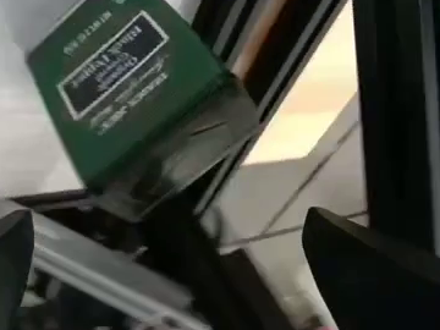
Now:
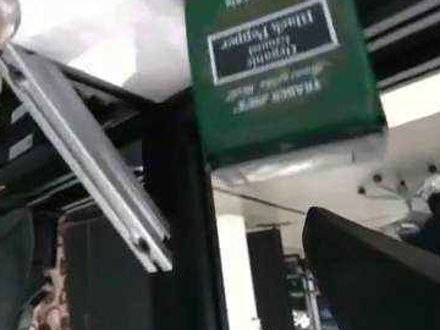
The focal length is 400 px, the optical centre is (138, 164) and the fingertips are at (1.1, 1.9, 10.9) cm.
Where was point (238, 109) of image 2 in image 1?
[103, 129]
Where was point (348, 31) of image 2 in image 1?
[173, 23]
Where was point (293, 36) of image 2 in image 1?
[130, 49]
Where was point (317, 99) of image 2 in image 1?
[167, 86]
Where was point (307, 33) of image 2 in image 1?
[140, 42]
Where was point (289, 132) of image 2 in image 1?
[153, 126]
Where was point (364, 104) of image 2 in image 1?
[209, 69]
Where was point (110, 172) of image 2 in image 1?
[104, 268]
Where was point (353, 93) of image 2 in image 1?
[196, 66]
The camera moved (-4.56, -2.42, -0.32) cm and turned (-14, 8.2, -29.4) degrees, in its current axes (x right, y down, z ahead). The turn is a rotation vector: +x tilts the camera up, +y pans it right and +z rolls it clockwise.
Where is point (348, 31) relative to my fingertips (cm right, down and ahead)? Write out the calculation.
Match in image 1: (173, 23)
Lens distortion: small
With the camera's turn undone = (173, 23) rotated by (14, -8.2, 29.4) degrees = (216, -66)
Shift in x = 216 - 348 = -132 px
Pixels from centre = 216 - 138 = 78 px
Depth = (focal length * move right - pixels from centre * move ahead) / shift = (400 * (-4.56) - 78 * (-0.32)) / (-132) = (-1824 - (-24.96)) / (-132) = -1799.04 / (-132) = 13.6 cm
Right of the camera = (x - centre x) * depth / focal length = (348 - 138) * 13.6 / 400 = 7.1 cm
Down from the camera = (y - centre y) * depth / focal length = (31 - 164) * 13.6 / 400 = -4.5 cm
Offset = (right, down, depth) - fingertips = (7.1, -4.5, 13.6) - (1.1, 1.9, 10.9) = (6.0, -6.4, 2.7) cm
If I closed now, would that point be between the fingertips? no
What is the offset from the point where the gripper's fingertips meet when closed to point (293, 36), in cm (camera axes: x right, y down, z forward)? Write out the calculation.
Match in image 1: (130, 49)
Lens distortion: small
With the camera's turn undone = (130, 49) rotated by (14, -8.2, 29.4) degrees = (161, -66)
Shift in x = 161 - 293 = -132 px
Pixels from centre = 161 - 138 = 23 px
Depth = (focal length * move right - pixels from centre * move ahead) / shift = (400 * (-4.56) - 23 * (-0.32)) / (-132) = (-1824 - (-7.36)) / (-132) = -1816.64 / (-132) = 13.8 cm
Right of the camera = (x - centre x) * depth / focal length = (293 - 138) * 13.8 / 400 = 5.3 cm
Down from the camera = (y - centre y) * depth / focal length = (36 - 164) * 13.8 / 400 = -4.4 cm
Offset = (right, down, depth) - fingertips = (5.3, -4.4, 13.8) - (1.1, 1.9, 10.9) = (4.2, -6.3, 2.9) cm
If I closed now, would that point be between the fingertips? no
